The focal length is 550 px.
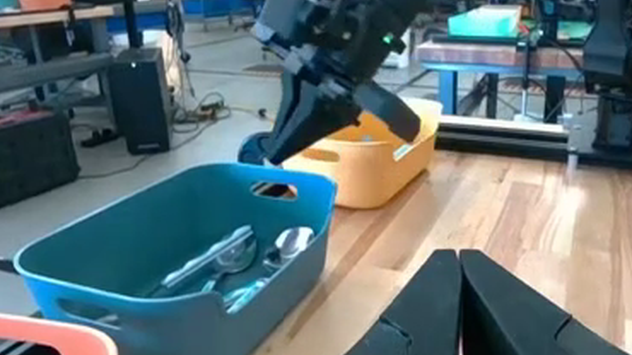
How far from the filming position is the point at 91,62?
3657mm

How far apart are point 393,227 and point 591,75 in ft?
1.08

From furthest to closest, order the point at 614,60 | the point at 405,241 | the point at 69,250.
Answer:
1. the point at 614,60
2. the point at 405,241
3. the point at 69,250

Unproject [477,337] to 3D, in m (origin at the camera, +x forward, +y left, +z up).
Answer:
(0.082, -0.025, -0.025)

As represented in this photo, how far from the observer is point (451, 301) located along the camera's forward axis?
0.08 metres

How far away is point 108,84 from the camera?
11.788 feet

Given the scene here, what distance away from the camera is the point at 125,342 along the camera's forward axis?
0.35 meters

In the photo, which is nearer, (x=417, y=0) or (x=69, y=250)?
(x=69, y=250)

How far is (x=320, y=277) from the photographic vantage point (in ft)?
1.50

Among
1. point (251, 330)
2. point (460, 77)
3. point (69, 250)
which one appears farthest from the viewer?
point (460, 77)

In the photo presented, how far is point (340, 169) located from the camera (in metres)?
0.57

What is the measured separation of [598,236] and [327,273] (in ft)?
0.86

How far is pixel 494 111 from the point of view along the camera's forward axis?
9.216 feet

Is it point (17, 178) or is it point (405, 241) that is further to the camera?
point (17, 178)

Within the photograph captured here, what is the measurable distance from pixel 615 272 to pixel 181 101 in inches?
162.16

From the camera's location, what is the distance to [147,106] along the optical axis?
3618 millimetres

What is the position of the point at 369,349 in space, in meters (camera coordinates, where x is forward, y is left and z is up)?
(0.066, -0.007, -0.020)

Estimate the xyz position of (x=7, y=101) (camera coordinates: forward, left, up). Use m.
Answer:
(3.788, 1.880, 0.472)

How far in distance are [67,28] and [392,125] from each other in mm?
3828

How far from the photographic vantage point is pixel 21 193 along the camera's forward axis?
3025 millimetres

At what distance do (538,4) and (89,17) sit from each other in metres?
3.06

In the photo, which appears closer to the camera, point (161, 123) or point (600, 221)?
point (600, 221)
